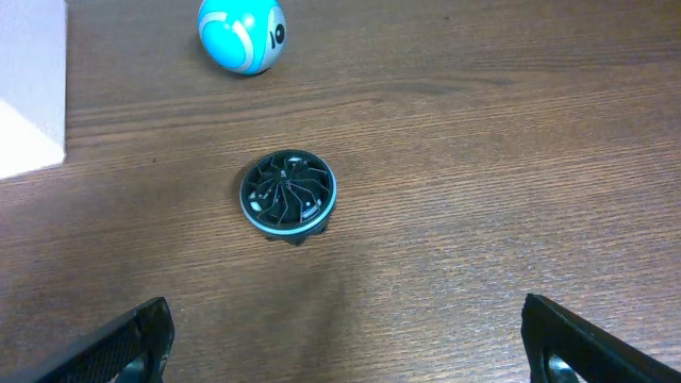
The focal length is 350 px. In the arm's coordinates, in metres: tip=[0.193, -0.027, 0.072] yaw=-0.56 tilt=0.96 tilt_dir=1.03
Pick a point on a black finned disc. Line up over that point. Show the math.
Black finned disc: pixel (287, 196)
Where the gripper would land: (341, 350)
Error right in the image ≈ -0.028 m
Error up in the image ≈ 0.073 m
Image right, in the arm's axes = (cos(yaw), sin(yaw)) = (cos(-0.56), sin(-0.56)) = (0.847, -0.531)
Image up, in the arm's axes = (-sin(yaw), cos(yaw)) = (0.531, 0.847)
Move = error right * image right + error up * image up = -0.028 * (0.847, -0.531) + 0.073 * (0.531, 0.847) = (0.015, 0.077) m
Target = tip + move = (0.193, -0.027) + (0.015, 0.077) = (0.208, 0.050) m
Length of the move = sqrt(0.015^2 + 0.077^2) = 0.078 m
Lined up already (within 0.02 m)? 0.078 >= 0.02, so no
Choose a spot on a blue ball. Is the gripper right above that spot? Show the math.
Blue ball: pixel (242, 25)
Where the gripper would land: (341, 350)
Error right in the image ≈ -0.063 m
Error up in the image ≈ 0.183 m
Image right, in the arm's axes = (cos(yaw), sin(yaw)) = (cos(-0.56), sin(-0.56)) = (0.847, -0.531)
Image up, in the arm's axes = (-sin(yaw), cos(yaw)) = (0.531, 0.847)
Move = error right * image right + error up * image up = -0.063 * (0.847, -0.531) + 0.183 * (0.531, 0.847) = (0.044, 0.188) m
Target = tip + move = (0.193, -0.027) + (0.044, 0.188) = (0.237, 0.161) m
Length of the move = sqrt(0.044^2 + 0.188^2) = 0.193 m
Lined up (within 0.02 m)? 0.193 >= 0.02, so no
